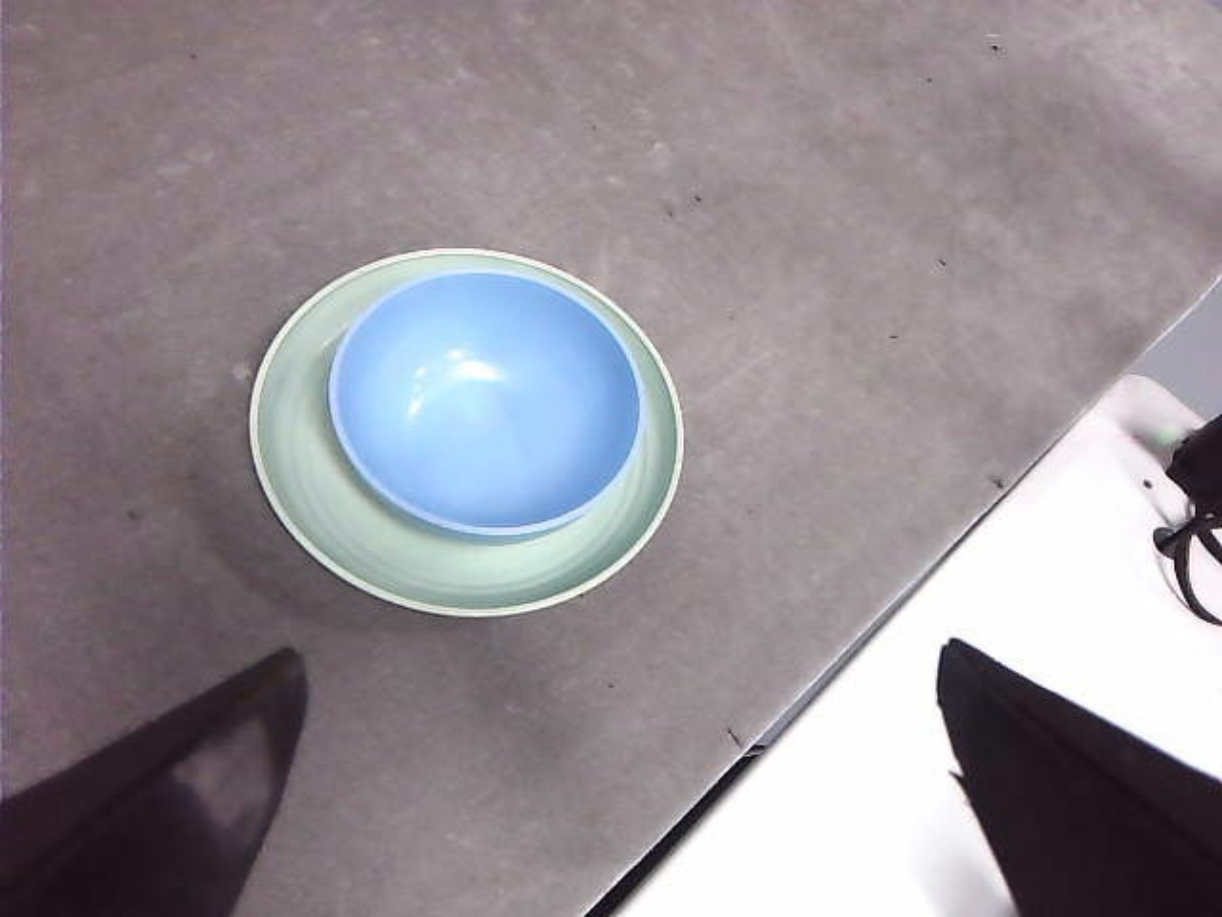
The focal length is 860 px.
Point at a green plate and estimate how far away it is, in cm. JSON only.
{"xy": [413, 564], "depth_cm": 38.0}
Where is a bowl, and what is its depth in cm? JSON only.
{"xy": [485, 392], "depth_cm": 43.8}
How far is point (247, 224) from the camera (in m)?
0.465
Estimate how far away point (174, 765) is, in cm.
9.2
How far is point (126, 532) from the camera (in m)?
0.375
